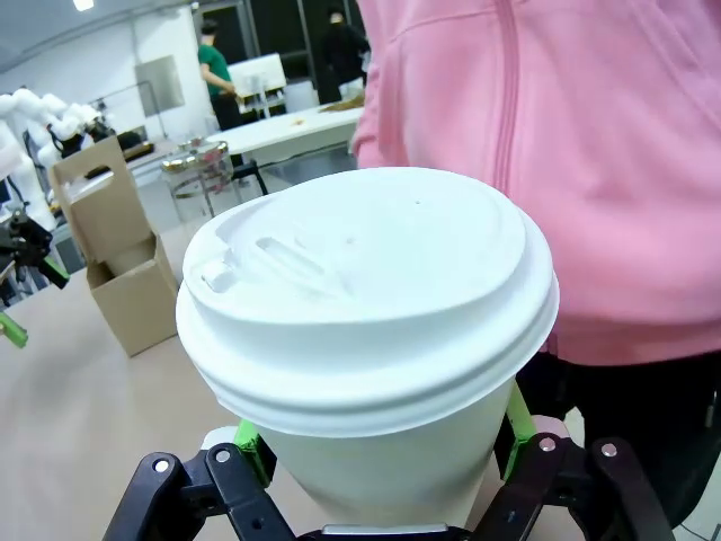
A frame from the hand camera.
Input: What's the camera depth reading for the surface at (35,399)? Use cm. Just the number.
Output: 36.0
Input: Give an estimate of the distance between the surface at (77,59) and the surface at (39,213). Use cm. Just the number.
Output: 453.6
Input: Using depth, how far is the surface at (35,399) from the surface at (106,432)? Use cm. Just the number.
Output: 15.6
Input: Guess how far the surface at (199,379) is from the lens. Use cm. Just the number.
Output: 36.3
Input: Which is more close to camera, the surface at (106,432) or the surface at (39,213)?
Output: surface at (106,432)
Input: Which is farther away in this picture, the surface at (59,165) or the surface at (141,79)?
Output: surface at (141,79)
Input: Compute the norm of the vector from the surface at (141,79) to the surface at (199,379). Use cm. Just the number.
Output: 616.1
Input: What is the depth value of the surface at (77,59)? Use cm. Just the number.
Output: 416.7
